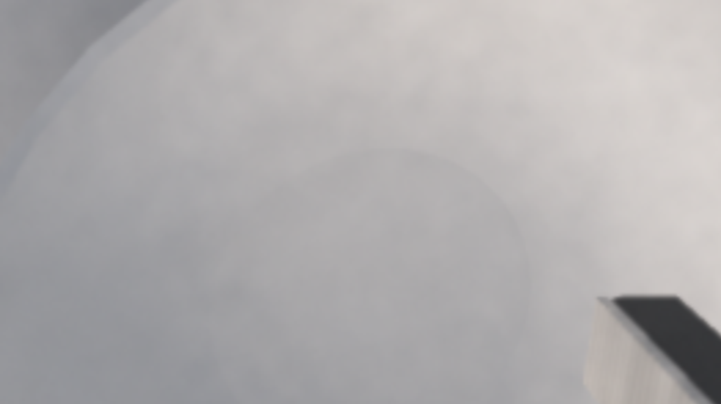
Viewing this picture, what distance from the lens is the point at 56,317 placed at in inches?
6.63

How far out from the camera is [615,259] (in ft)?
0.714

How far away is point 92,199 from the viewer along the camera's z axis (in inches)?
6.42

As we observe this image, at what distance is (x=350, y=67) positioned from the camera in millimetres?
183

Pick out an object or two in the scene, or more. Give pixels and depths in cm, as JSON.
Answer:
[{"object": "bowl", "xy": [400, 289], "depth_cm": 20.9}]

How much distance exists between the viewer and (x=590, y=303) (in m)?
0.223
